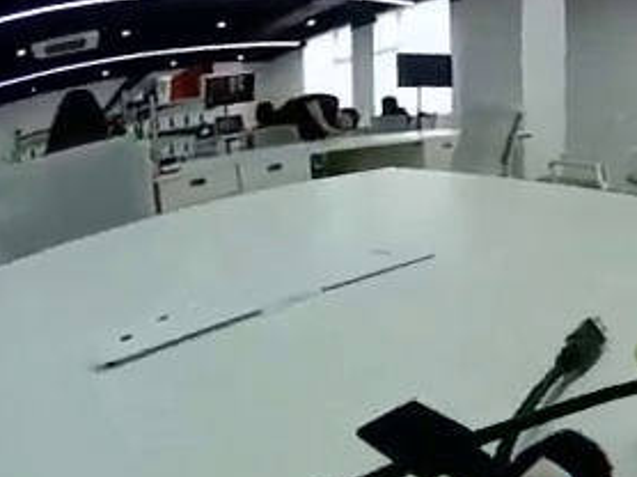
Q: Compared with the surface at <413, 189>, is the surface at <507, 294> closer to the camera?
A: Yes
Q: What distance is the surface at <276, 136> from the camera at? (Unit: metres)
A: 3.99
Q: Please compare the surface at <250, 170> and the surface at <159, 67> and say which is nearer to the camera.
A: surface at <250, 170>
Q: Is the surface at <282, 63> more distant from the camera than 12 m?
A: No
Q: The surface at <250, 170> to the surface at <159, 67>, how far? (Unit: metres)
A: 5.22
